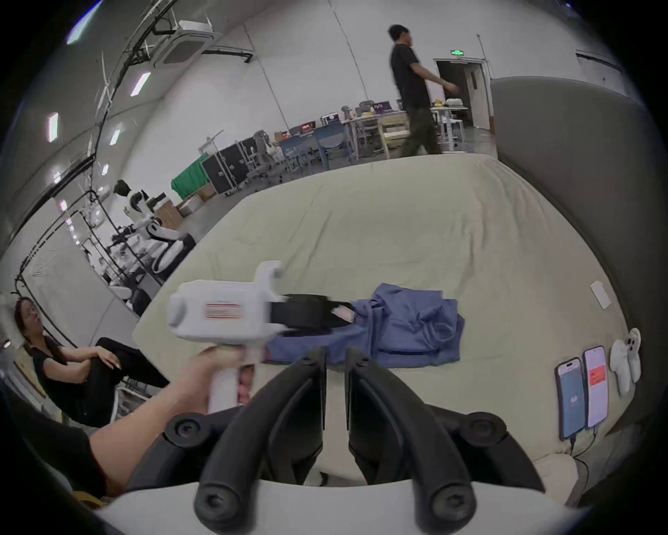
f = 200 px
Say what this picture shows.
A hand-held white gripper is working on a folded blue cloth on a bed with a pale green sheet, while two people are in the room behind.

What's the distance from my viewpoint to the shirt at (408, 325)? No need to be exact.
approximately 33 cm

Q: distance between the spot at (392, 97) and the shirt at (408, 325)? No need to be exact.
approximately 602 cm

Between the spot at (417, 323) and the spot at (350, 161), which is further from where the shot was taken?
the spot at (350, 161)

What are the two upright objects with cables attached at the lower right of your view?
They are two smartphones plugged into cables.

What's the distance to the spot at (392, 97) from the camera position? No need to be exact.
approximately 387 cm

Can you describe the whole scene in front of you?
You are looking across a bed covered by a pale sheet, with a bunched blue cloth in the middle that another white and black hand-held gripper is reaching for. A person in dark clothes walks past behind the bed, and another sits at the left. The large white-walled room also holds desks, chairs and equipment, and two phones stand at the right side of the bed.

